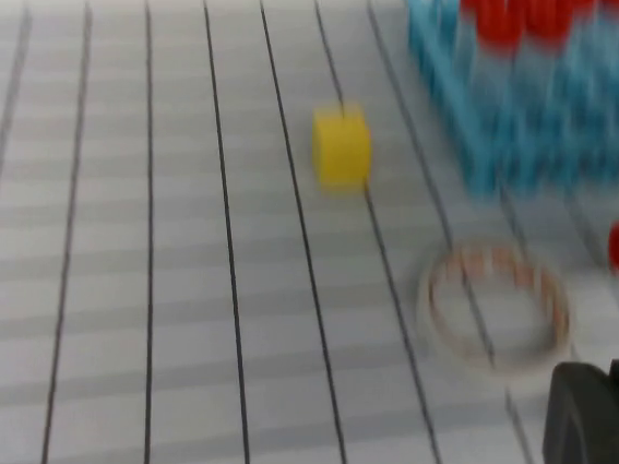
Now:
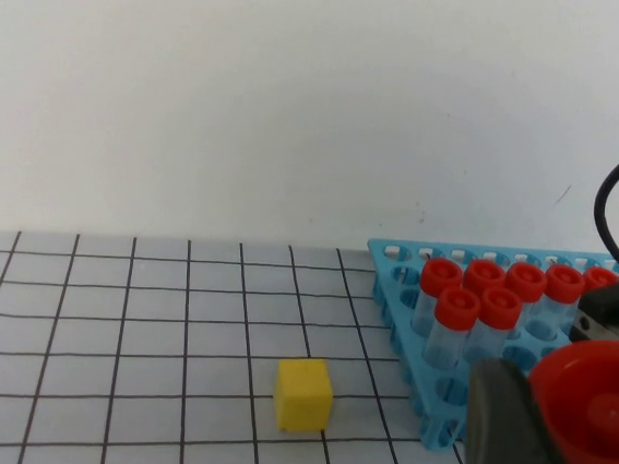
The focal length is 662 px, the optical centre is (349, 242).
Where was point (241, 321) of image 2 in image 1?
[272, 79]
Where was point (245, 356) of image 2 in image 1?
[279, 112]
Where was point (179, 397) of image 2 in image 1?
[217, 153]
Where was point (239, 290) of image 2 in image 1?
[266, 49]
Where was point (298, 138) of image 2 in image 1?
out of view
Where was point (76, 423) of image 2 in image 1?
[118, 178]
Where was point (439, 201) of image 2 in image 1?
out of view
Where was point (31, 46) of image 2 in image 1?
out of view
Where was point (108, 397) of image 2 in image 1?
[146, 155]
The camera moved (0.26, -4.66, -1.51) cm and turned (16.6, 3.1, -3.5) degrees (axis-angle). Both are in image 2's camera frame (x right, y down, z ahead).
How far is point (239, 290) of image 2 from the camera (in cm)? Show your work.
Match in image 1: (266, 49)
Lens distortion: small
Corrected for the turn = (266, 49) rotated by (-16.6, -3.1, 3.5) degrees = (239, 240)
Shift in y = 240 - 290 = -50 px
Pixels from centre = 240 - 242 = -2 px
Depth = (focal length × move down - pixels from centre × move ahead) / shift = (662 × (-4.66) - (-2) × (-1.51)) / (-50) = (-3084.92 - 3.02) / (-50) = -3087.94 / (-50) = 61.8 cm
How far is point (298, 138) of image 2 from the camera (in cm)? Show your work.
Match in image 1: out of view, so can't triangulate
Estimated depth ≈ 62.9 cm
